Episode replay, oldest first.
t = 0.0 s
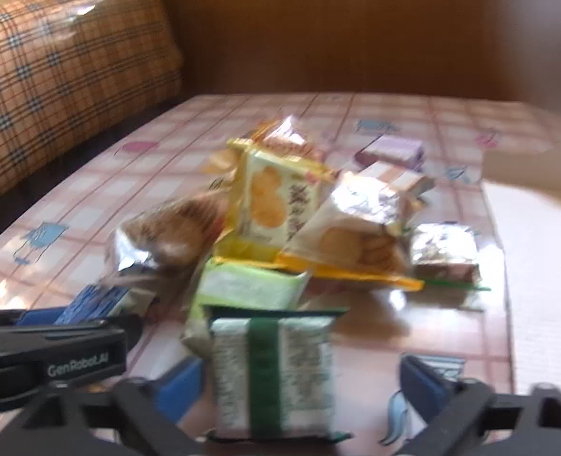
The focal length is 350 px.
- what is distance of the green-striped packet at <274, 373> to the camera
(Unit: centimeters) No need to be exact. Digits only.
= 12
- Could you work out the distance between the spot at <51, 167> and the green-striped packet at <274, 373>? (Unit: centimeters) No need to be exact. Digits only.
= 101
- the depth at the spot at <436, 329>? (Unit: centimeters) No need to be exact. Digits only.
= 17
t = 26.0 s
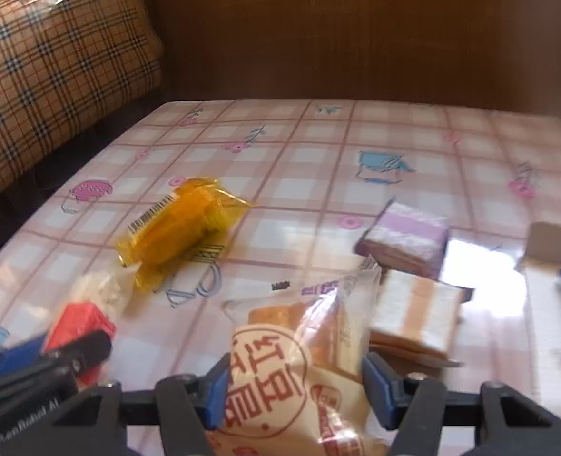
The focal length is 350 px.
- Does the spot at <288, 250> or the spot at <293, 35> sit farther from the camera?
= spot at <293, 35>
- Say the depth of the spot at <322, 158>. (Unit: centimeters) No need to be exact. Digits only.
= 36
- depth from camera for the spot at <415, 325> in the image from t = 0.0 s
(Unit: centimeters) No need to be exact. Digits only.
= 17
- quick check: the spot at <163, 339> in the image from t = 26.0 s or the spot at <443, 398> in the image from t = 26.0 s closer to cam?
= spot at <443, 398> in the image from t = 26.0 s
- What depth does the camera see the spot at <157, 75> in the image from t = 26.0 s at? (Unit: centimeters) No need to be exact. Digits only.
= 99
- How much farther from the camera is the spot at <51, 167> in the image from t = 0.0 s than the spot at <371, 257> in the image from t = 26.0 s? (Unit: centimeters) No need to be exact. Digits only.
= 62
